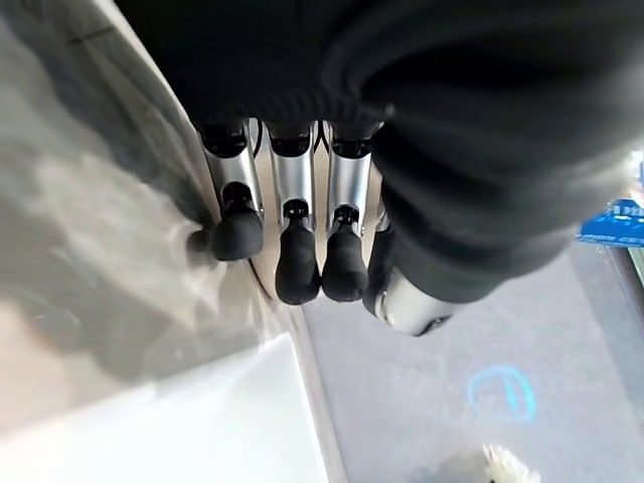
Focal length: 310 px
[INFO] the spot at (333, 105) camera range: 7 centimetres
[INFO] the spot at (312, 138) camera range: 12 centimetres
[INFO] the spot at (503, 175) camera range: 5 centimetres
[INFO] the spot at (211, 294) camera range: 10 centimetres
[INFO] the spot at (144, 377) camera range: 6 centimetres
[INFO] the spot at (318, 106) camera range: 7 centimetres
